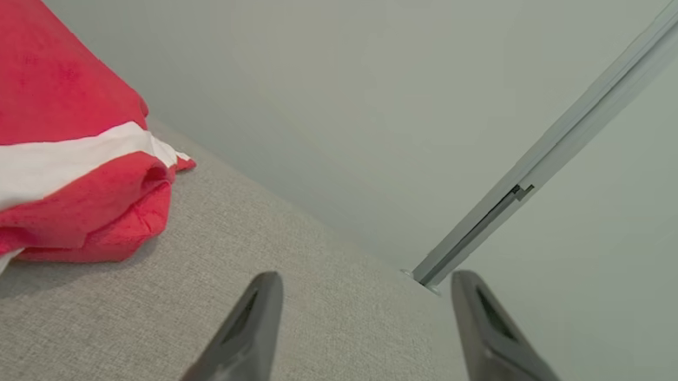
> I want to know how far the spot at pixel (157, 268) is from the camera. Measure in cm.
26.0
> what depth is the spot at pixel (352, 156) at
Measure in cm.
69.4
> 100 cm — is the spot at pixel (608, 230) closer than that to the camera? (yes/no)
yes
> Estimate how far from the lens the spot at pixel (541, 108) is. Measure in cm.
64.0
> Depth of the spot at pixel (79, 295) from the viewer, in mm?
219
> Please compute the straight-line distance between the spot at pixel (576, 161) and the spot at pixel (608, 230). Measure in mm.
155
